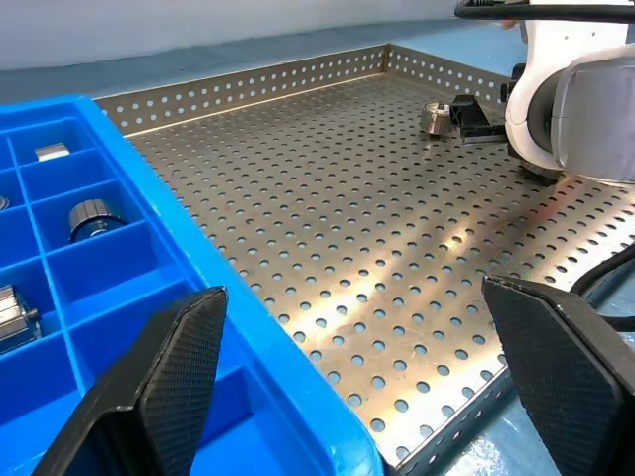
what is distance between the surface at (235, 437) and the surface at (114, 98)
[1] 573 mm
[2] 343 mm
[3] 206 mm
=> 2
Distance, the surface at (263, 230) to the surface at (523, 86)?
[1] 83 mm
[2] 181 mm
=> 2
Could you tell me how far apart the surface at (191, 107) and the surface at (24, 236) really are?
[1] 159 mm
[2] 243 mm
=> 2
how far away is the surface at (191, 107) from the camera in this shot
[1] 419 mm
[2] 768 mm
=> 1
